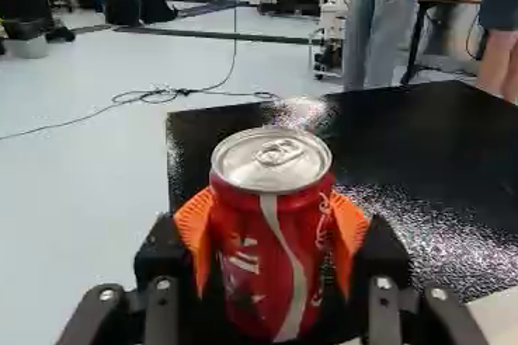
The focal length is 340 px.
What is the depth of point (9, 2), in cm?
348.8
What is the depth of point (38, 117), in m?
2.306
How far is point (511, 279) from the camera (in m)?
0.220
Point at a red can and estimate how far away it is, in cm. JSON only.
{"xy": [274, 236], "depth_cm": 15.7}
